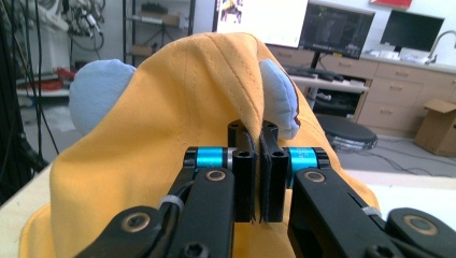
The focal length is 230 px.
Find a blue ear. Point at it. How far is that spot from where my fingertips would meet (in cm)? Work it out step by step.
Where the fingertips would meet: at (248, 144), depth ~ 11.4 cm
Blue ear: at (279, 90), depth ~ 11.9 cm
Forward = object depth - fingertip depth = 11.9 - 11.4 = 0.5 cm
Right of the fingertips ~ 1.6 cm
Down from the fingertips ~ -2.7 cm
Distance = sqrt(forward**2 + right**2 + down**2) = sqrt(0.5**2 + 1.6**2 + (-2.7)**2) = 3.2 cm
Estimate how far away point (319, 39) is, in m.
1.66
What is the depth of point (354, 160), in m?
2.02
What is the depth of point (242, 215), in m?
0.09
